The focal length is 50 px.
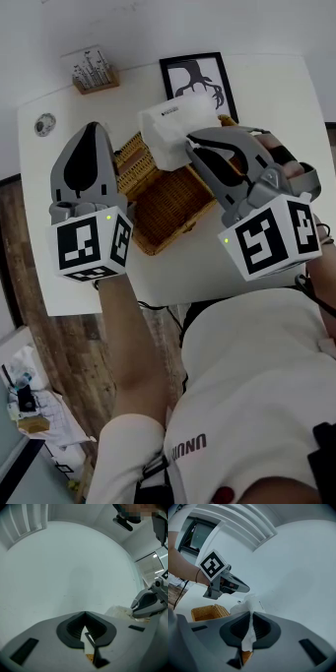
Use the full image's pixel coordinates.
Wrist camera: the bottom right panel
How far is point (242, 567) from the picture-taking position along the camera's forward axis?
1.067m

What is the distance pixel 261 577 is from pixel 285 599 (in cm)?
32.5

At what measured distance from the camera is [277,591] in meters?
0.344

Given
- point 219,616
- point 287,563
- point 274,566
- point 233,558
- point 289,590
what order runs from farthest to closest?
point 233,558 → point 274,566 → point 287,563 → point 289,590 → point 219,616

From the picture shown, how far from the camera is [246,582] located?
718 millimetres

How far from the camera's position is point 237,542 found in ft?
2.522

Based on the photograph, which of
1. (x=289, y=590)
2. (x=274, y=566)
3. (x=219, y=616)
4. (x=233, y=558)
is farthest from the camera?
(x=233, y=558)

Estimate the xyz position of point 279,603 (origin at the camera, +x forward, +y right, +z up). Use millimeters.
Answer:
(305, 187, -110)

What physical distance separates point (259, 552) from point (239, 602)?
0.856m

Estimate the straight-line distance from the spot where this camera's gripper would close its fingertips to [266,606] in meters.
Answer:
0.310

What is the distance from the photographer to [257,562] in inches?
26.86

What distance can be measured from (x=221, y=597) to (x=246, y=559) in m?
0.950

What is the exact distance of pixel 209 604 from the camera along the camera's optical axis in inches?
12.14

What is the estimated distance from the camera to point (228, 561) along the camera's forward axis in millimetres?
896

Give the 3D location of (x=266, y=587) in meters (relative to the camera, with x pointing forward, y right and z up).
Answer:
(0.437, 0.130, 0.001)

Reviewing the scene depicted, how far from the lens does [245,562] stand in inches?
40.60

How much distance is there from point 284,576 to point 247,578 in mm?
527

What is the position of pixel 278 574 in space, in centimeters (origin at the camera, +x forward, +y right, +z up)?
(37.5, 22.7, 11.6)

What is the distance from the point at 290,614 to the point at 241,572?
1.023 m

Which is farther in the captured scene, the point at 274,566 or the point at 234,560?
the point at 234,560

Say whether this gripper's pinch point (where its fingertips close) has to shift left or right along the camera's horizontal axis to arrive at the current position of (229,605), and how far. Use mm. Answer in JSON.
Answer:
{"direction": "left", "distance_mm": 208}

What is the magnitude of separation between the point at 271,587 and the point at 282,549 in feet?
1.435

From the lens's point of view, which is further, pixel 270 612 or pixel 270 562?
pixel 270 562

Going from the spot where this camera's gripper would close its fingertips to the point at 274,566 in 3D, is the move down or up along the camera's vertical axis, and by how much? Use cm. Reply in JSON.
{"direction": "up", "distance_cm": 26.3}

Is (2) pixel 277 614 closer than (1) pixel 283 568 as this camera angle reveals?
Yes

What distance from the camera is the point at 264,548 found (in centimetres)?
65.3

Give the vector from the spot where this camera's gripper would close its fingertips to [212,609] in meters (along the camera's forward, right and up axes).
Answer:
(0.129, -0.232, -0.081)
